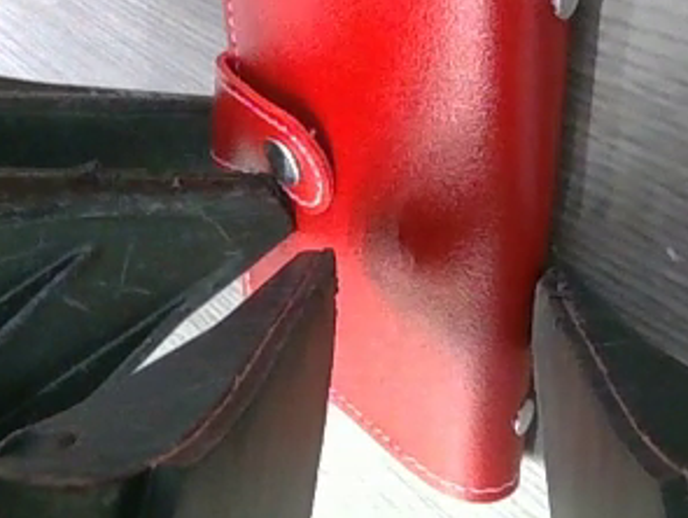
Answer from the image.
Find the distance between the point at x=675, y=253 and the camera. About 5.0 in.
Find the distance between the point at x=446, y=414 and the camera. About 6.2 in.
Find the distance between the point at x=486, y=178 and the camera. About 5.2 in.
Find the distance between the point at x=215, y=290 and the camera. About 7.0 in.
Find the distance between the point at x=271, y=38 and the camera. About 6.3 in.
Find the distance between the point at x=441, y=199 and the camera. About 5.5 in.
